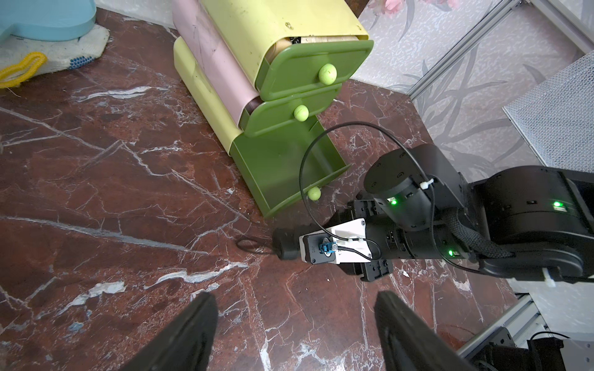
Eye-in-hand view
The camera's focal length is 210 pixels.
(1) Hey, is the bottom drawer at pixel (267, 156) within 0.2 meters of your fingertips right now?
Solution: No
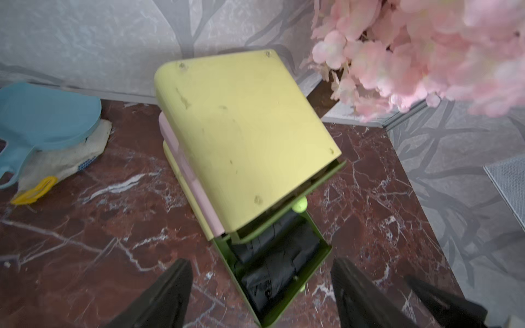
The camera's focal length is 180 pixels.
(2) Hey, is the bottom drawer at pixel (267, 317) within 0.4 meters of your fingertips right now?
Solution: Yes
